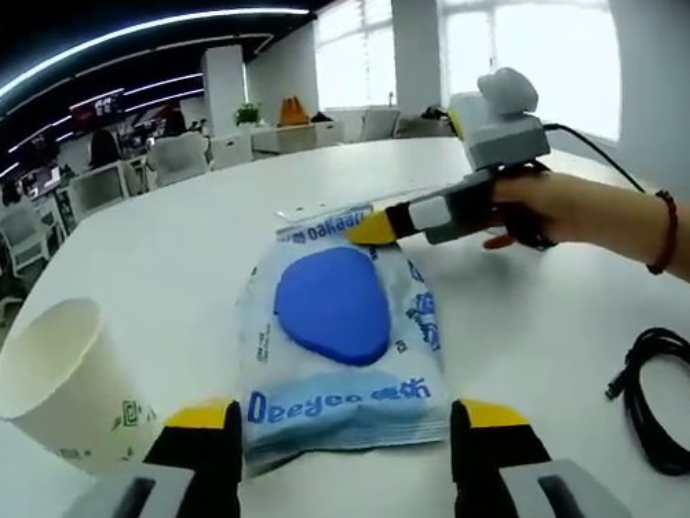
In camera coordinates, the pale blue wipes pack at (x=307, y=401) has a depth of 13.0 cm.
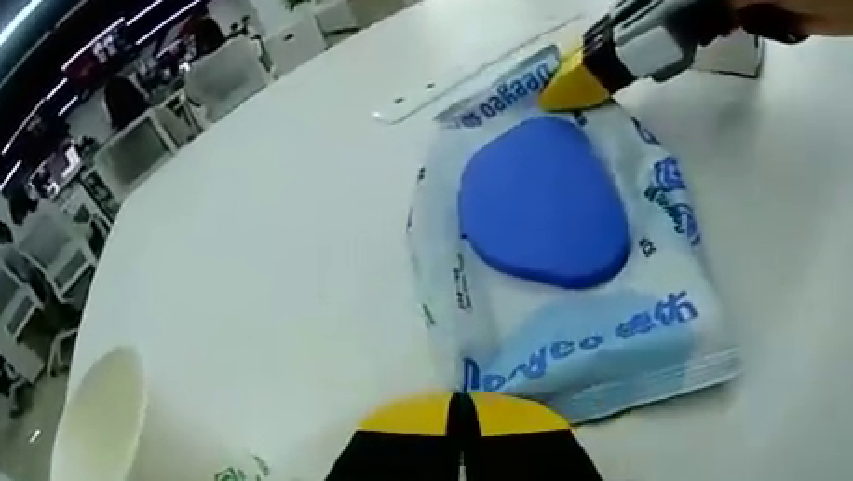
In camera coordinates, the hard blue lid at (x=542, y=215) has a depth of 17.5 cm.
